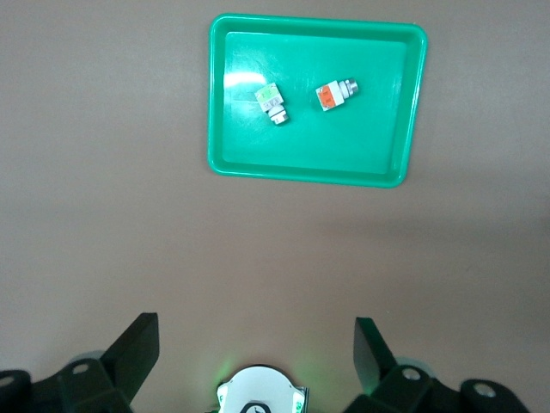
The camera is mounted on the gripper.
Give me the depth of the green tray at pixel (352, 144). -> Approximately 57.3 centimeters.
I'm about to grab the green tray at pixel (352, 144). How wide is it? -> 33.3 centimeters, roughly.
